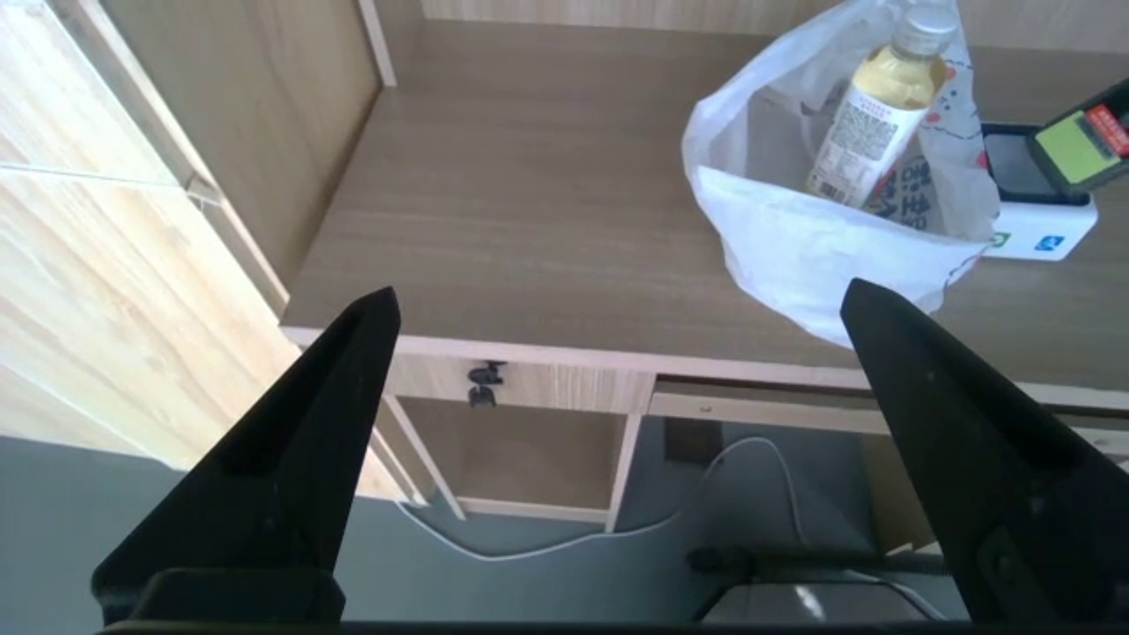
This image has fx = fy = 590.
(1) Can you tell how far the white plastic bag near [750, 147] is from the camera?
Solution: About 0.578 m.
